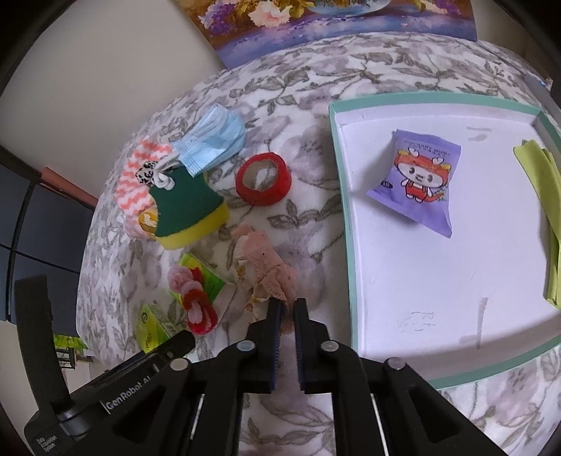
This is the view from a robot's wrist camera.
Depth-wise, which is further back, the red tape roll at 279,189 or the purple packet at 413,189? red tape roll
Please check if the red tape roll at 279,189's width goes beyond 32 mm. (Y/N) Y
